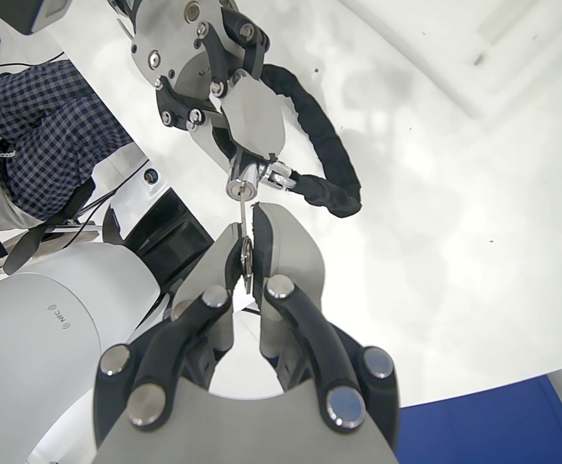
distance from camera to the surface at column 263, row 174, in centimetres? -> 16.3
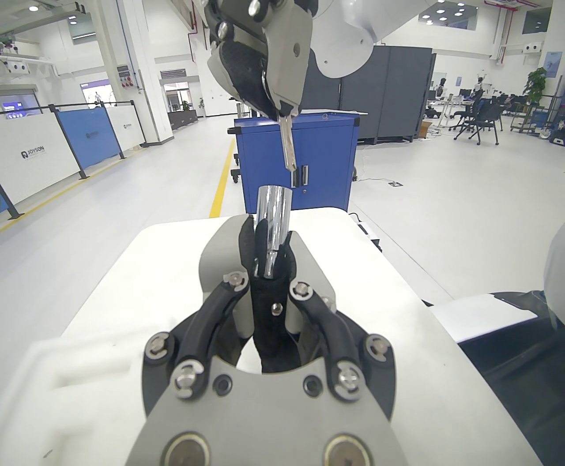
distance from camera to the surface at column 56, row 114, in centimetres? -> 302.7
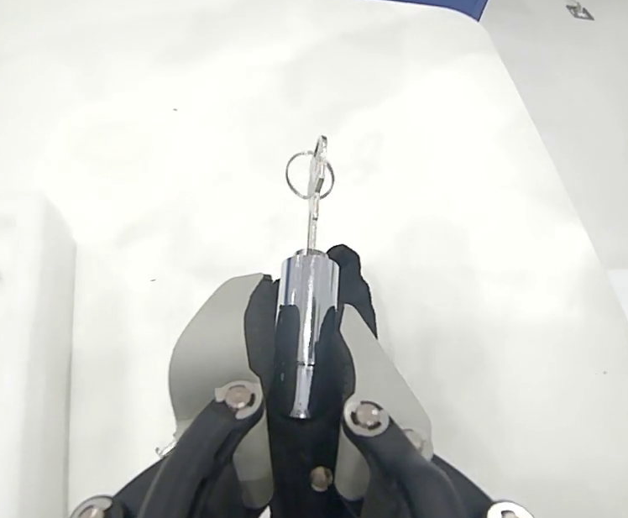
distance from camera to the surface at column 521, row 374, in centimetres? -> 24.9
